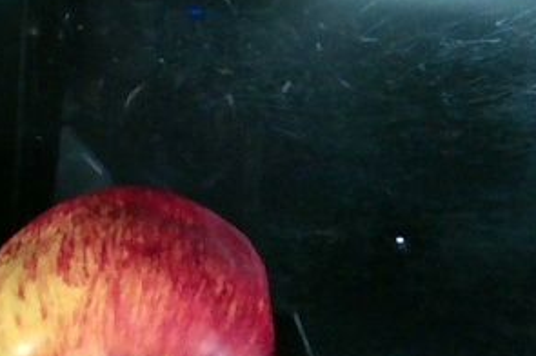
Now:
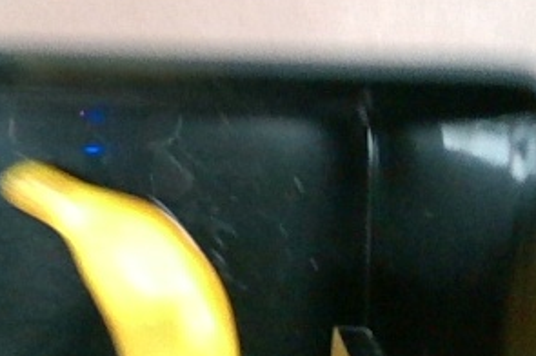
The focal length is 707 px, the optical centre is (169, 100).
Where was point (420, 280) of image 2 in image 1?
out of view
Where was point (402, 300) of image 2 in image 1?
out of view
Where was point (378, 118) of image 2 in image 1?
out of view
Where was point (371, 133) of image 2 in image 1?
out of view
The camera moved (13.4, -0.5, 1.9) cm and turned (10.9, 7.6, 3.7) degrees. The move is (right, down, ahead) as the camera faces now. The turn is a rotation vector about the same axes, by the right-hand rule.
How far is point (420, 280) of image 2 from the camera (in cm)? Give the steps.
Same point in image 1: out of view, so can't triangulate
Depth ≈ 22.8 cm
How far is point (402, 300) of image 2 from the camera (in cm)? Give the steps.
Same point in image 1: out of view, so can't triangulate
Depth ≈ 23.9 cm
